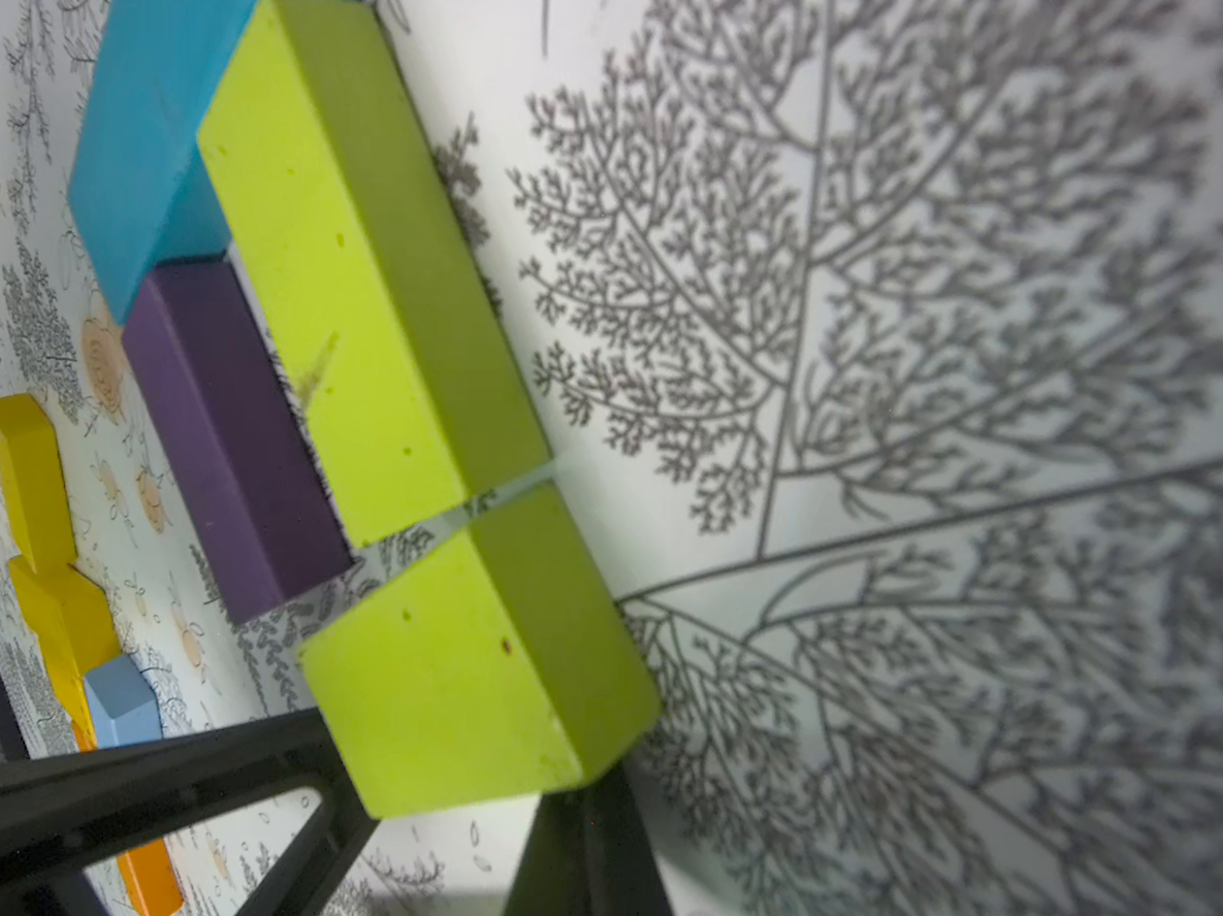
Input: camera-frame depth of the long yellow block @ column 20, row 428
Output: 23.9 centimetres
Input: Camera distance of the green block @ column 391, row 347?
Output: 7.3 centimetres
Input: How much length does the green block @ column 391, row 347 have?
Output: 5.4 centimetres
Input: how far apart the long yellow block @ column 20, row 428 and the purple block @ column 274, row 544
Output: 19.4 centimetres
